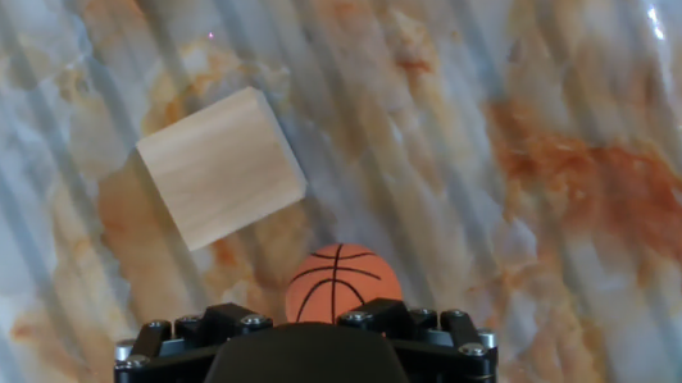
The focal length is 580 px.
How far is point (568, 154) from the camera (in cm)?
32.7
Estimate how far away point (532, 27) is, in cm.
32.3
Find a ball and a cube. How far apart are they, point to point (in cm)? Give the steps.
Ball: at (341, 283), depth ≈ 27.9 cm
Cube: at (222, 165), depth ≈ 27.1 cm
Offset in the image plane ≈ 8.0 cm
Depth offset = 27.9 − 27.1 = 0.8 cm
Straight-line distance = √(offset in the image plane² + depth offset²) = √(8.0² + 0.8²) = 8.0 cm
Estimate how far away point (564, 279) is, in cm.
33.2
